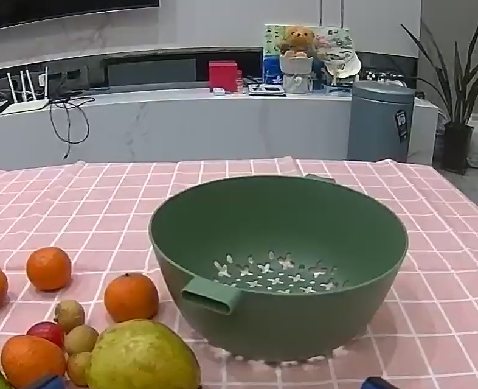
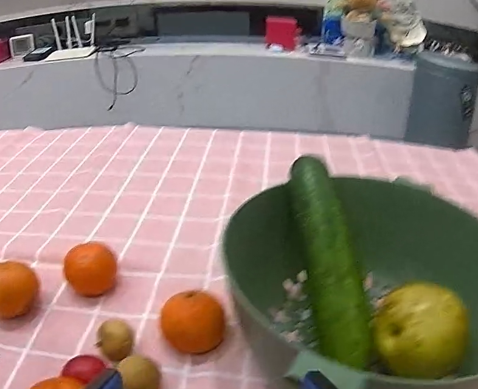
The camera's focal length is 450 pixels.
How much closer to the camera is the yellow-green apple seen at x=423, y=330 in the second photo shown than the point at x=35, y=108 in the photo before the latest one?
153.9 cm
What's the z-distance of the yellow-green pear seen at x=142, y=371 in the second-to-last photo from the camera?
about 23.2 cm
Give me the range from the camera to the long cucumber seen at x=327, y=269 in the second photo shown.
about 26.7 cm
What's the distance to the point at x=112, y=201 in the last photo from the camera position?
about 46.4 cm
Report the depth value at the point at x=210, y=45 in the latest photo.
about 182.2 cm
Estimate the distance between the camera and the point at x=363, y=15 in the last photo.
about 172.3 cm
